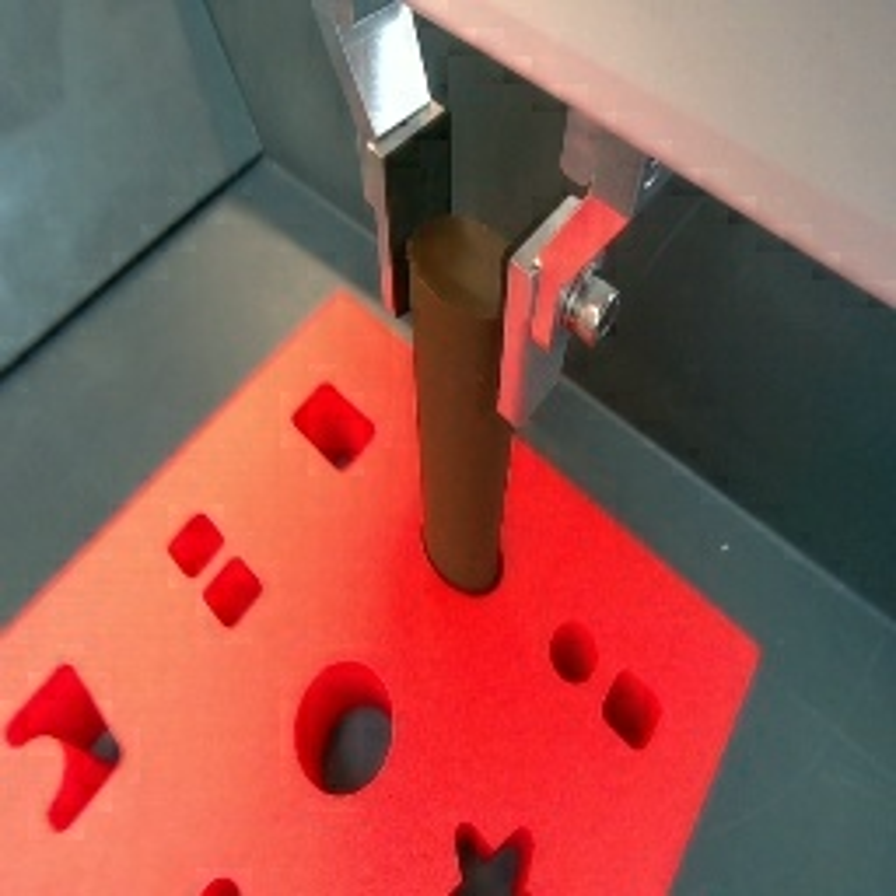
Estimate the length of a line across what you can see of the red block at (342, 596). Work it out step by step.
Actual size ≈ 26.6 cm
Endpoints: (40, 596), (701, 596)
Size in the image = 701 - 40 = 661 px
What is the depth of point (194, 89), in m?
0.39
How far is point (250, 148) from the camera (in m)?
0.41
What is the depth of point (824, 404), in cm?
24.3
